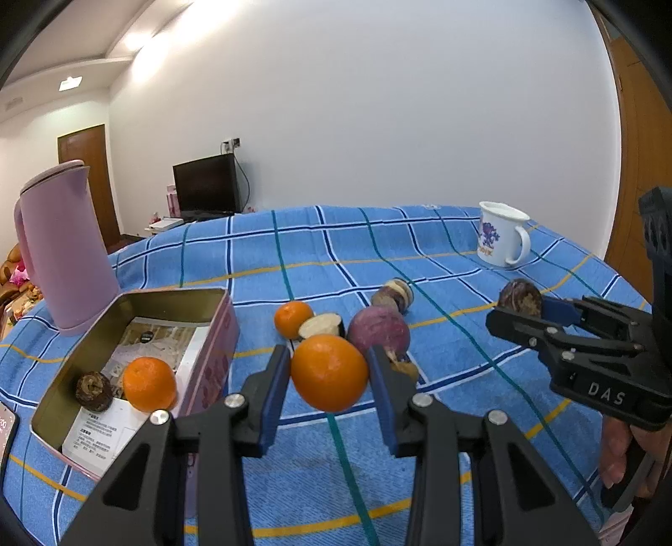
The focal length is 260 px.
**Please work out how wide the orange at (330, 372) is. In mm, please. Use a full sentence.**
The real-world width of the orange at (330, 372) is close to 38 mm.

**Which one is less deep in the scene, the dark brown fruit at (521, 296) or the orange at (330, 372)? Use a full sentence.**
Checking the dark brown fruit at (521, 296) against the orange at (330, 372), the one with less depth is the orange.

